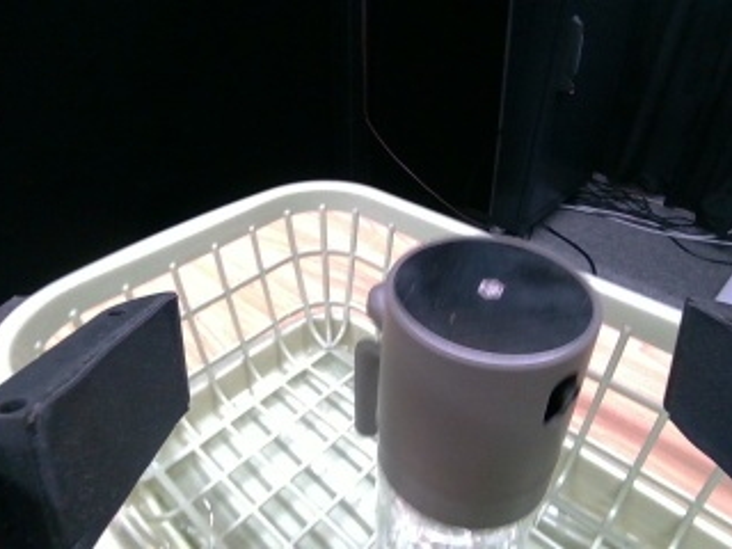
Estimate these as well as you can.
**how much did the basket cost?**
can't tell from the photo

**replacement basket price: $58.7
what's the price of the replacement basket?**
$58.7

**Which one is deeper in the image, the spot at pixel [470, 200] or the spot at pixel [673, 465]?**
The spot at pixel [470, 200].

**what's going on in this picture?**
a clear container with a grayish-brown top is between two black gripper fingers, over a pale green plastic basket on a wood-look surface.

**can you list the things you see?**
basket, container with a grayish-brown top, black gripper fingers, cables

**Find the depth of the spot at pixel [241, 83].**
1289 millimeters.

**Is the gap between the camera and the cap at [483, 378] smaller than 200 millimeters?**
Yes.

